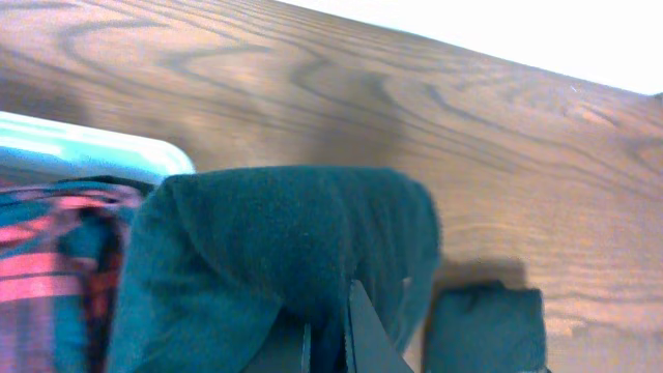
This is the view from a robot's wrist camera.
(1) Tell me how far it is between the point at (17, 21) and the point at (259, 118). Give it in m. Round it. Digits only.
Solution: 0.26
(2) dist the point at (550, 308) to the point at (304, 66)? Give it in m. Round it. Digits only.
Solution: 0.42
(3) How far is the point at (364, 345) to the point at (234, 81)? Give it in m. Round it. Digits only.
Solution: 0.36
(4) how far away is the point at (259, 118) from the camera in this shot
Give it in m. Round it. Digits only.
Solution: 0.37
(5) So how far away from us is the point at (364, 345) in this picture? Give it in m. Round it. Digits only.
Solution: 0.06
(6) Depth to the point at (160, 128), please. Give it in m. Round it. Digits only.
Solution: 0.35
(7) Can you tell how far the point at (304, 66) is from the camera? Give it in m. Round it. Digits only.
Solution: 0.39
